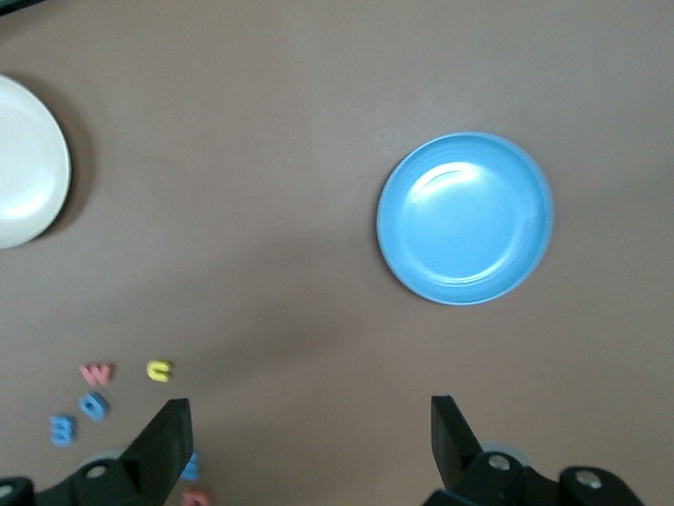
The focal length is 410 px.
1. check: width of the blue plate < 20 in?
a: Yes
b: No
a
